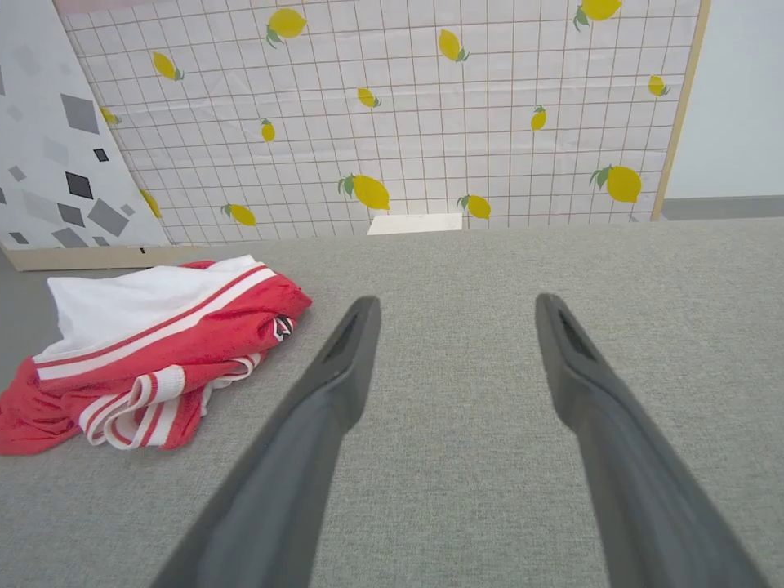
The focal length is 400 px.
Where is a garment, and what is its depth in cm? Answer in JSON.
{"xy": [171, 329], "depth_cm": 25.4}
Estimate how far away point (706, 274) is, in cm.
34.2
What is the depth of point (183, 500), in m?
0.215
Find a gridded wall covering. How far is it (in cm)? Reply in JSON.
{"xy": [312, 115], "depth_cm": 85.2}
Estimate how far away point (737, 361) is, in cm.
26.0
